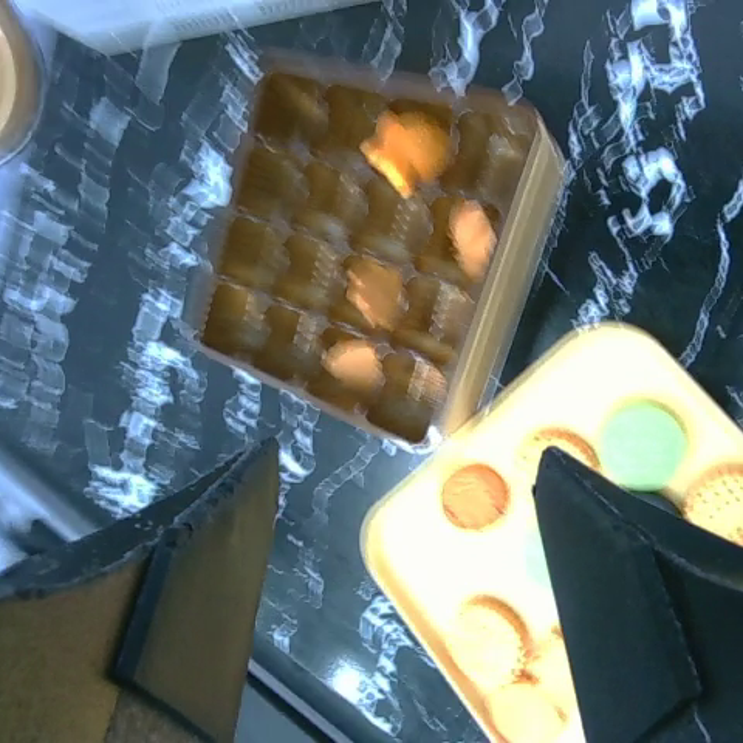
Say someone nudges the orange cookie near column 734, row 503 straight away from the middle of the picture. Would it slide left or right?
1. right 2. left
Answer:
1
Would the left arm have the shorter reach to the orange cookie, if arms stood at the photo's left and right edges?
1. yes 2. no
Answer:
2
